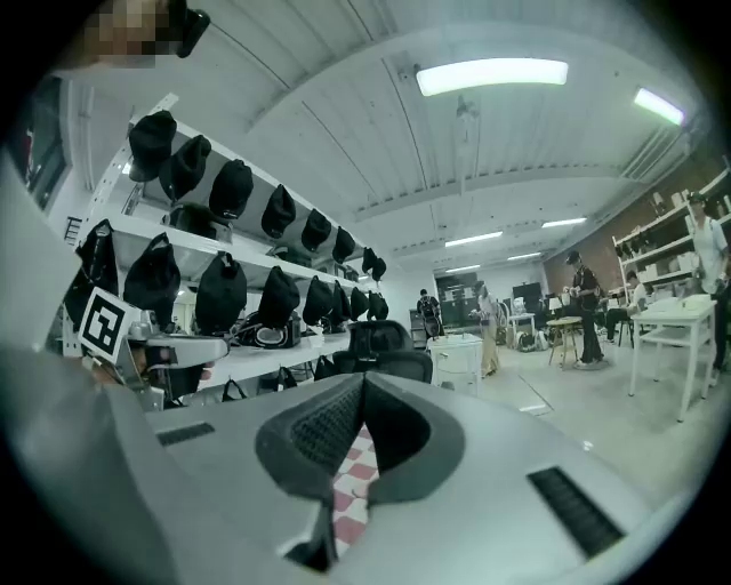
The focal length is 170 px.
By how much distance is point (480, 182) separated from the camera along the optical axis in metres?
1.907

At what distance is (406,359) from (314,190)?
2.396m

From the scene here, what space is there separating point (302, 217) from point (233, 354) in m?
0.881

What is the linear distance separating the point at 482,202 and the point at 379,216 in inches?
73.80

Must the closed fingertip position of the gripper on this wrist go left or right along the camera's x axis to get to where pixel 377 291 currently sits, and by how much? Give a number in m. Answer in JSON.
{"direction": "right", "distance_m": 0.125}

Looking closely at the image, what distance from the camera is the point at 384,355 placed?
71.2 centimetres

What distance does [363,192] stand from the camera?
7.591ft

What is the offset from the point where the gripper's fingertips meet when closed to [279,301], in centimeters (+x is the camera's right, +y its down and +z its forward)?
(-31.4, -1.3, 49.8)

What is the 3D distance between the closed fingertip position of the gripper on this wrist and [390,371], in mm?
685

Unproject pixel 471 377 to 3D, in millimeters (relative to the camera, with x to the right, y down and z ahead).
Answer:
(1719, 1416, 2357)

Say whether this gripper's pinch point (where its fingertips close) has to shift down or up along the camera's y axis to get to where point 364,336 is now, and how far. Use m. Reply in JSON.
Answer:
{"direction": "down", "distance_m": 0.149}

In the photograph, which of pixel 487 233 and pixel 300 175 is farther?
pixel 487 233

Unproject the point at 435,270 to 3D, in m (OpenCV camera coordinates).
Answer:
(2.076, -0.592, 4.826)

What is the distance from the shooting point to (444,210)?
2.815 meters

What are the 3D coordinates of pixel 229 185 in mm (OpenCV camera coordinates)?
(-474, -365, 451)

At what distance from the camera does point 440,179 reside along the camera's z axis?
6.798 ft

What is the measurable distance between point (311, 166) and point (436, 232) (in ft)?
9.816

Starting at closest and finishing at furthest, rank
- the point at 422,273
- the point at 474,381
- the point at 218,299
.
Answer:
the point at 218,299
the point at 474,381
the point at 422,273

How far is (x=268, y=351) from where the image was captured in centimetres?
77.6

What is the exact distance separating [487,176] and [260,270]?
289.6cm

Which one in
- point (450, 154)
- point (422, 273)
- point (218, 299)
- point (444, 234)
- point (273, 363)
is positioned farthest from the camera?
point (422, 273)

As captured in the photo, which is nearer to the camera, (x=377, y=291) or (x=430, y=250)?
(x=377, y=291)

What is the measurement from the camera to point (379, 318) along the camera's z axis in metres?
1.577

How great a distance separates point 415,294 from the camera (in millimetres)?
4959

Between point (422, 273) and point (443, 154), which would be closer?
point (443, 154)

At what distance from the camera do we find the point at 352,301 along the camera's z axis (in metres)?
1.256

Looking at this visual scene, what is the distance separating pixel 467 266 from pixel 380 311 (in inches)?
163.62
